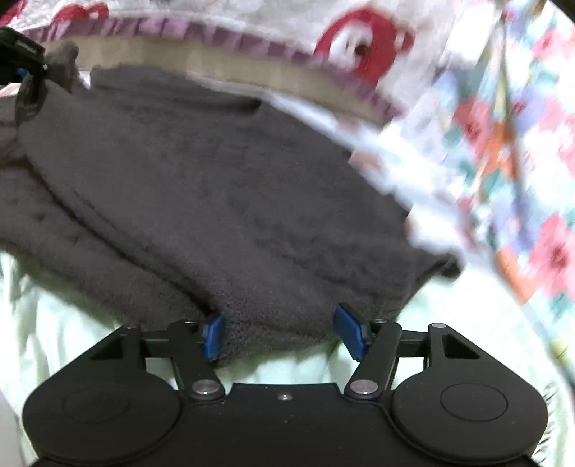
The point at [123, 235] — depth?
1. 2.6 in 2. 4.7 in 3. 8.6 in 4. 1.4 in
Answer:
2. 4.7 in
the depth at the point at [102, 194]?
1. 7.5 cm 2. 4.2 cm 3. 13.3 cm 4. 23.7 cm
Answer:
3. 13.3 cm
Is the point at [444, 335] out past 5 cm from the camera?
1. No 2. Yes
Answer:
2. Yes
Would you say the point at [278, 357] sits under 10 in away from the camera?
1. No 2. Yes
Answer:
2. Yes
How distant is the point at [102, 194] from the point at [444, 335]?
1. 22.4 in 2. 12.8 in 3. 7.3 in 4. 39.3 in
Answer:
3. 7.3 in
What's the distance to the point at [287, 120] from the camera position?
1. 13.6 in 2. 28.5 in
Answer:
1. 13.6 in
